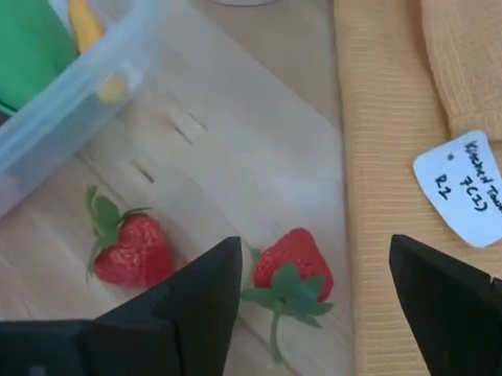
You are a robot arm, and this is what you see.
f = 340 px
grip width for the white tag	33 millimetres
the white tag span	48 millimetres
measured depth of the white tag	155 millimetres
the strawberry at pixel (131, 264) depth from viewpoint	135 millimetres
